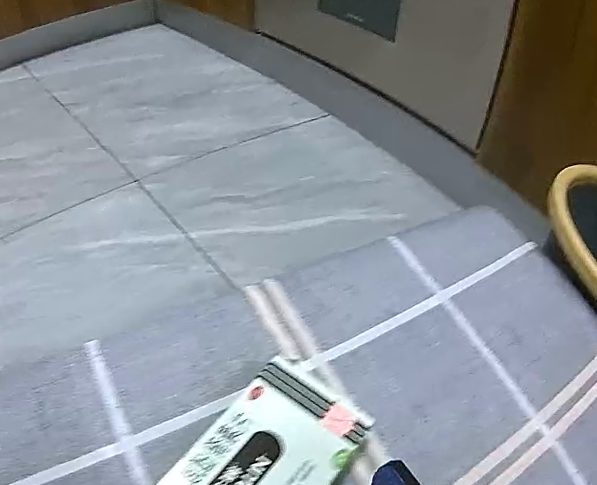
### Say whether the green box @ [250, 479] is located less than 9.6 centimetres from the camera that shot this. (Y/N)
N.

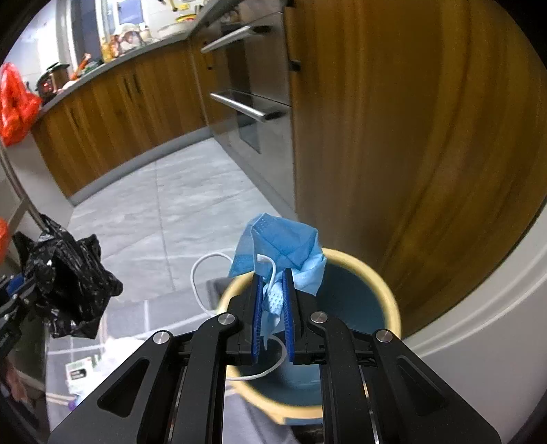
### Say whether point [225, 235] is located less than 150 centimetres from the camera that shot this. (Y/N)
Y.

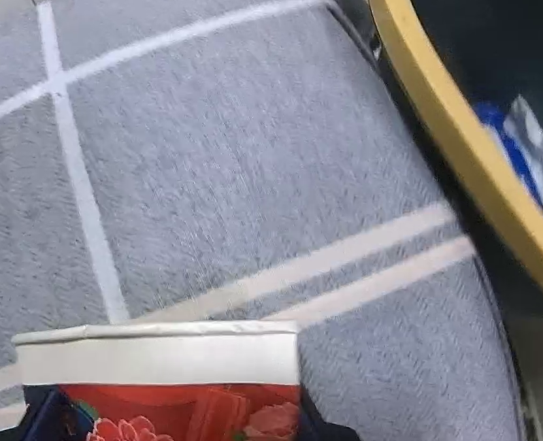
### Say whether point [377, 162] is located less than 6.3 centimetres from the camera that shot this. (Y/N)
N.

